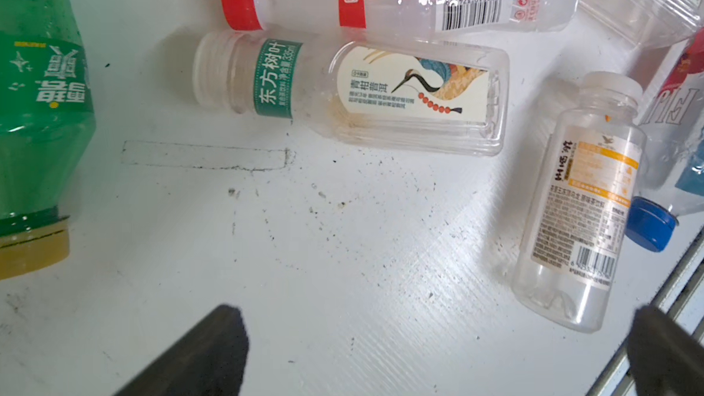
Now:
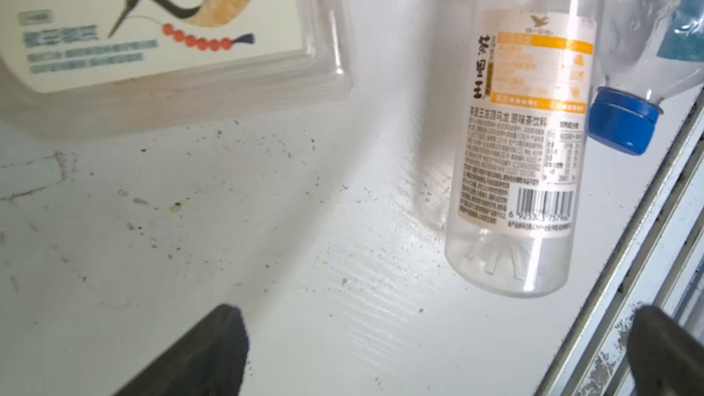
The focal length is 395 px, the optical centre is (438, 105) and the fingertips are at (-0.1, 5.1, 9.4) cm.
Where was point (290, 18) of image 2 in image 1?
[482, 105]
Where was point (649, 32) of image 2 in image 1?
[673, 165]
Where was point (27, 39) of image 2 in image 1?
[353, 83]
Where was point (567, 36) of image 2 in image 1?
[623, 153]
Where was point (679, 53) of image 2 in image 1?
[693, 184]
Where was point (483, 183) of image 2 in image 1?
[554, 238]
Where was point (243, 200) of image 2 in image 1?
[382, 212]
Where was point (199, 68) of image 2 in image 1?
[428, 119]
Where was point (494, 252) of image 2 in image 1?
[552, 292]
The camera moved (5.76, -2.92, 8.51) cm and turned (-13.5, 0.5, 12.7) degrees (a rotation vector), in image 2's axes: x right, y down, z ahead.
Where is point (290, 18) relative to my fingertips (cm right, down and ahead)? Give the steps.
Same point in image 1: (482, 105)
Lens distortion: small
With the camera's turn undone = (482, 105) rotated by (13.5, -0.5, -12.7) degrees = (468, 1)
Disparity in x = 468 - 290 = 178 px
Pixels from centre = 468 - 438 = 30 px
Depth = (focal length · move right - pixels from centre · move ahead) / disparity = (395 · 5.76 - 30 · 8.51) / 178 = (2275.2 - 255.3) / 178 = 2019.9 / 178 = 11.3 cm
Right of the camera ≈ -4.2 cm
Down from the camera ≈ -2.3 cm
From the fingertips = (right, down, depth) - fingertips = (-4.2, -2.3, 11.3) - (-0.1, 5.1, 9.4) = (-4.1, -7.4, 1.9) cm
Is that point where the fingertips would close? no
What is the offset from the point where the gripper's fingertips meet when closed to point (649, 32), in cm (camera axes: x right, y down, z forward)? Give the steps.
Same point in image 1: (673, 165)
Lens distortion: small
With the camera's turn undone = (673, 165) rotated by (13.5, -0.5, -12.7) degrees = (667, 19)
Disparity in x = 667 - 649 = 18 px
Pixels from centre = 667 - 438 = 229 px
Depth = (focal length · move right - pixels from centre · move ahead) / disparity = (395 · 5.76 - 229 · 8.51) / 18 = (2275.2 - 1948.79) / 18 = 326.41 / 18 = 18.1 cm
Right of the camera ≈ 9.7 cm
Down from the camera ≈ -3.2 cm
From the fingertips = (right, down, depth) - fingertips = (9.7, -3.2, 18.1) - (-0.1, 5.1, 9.4) = (9.8, -8.3, 8.7) cm
Is that point where the fingertips would close? no
